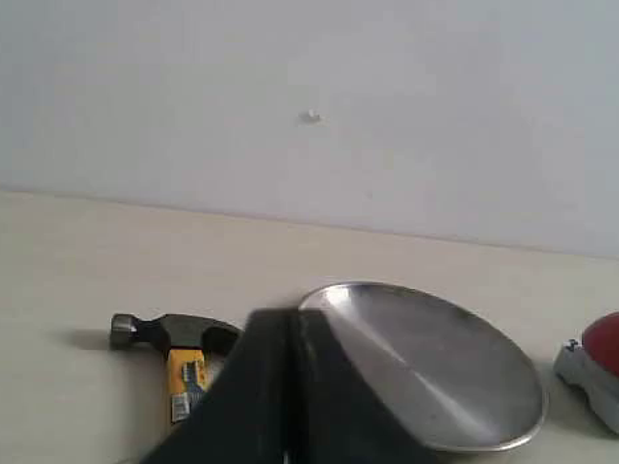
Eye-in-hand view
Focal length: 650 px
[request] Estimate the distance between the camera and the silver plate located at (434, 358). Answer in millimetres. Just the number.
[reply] 548
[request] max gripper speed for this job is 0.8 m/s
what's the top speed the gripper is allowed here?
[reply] 0.8 m/s
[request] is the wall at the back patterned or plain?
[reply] it's plain and pale, apart from a small mark or two.
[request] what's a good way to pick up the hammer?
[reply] grip it firmly by the handle
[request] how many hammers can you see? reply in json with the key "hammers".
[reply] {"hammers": 1}
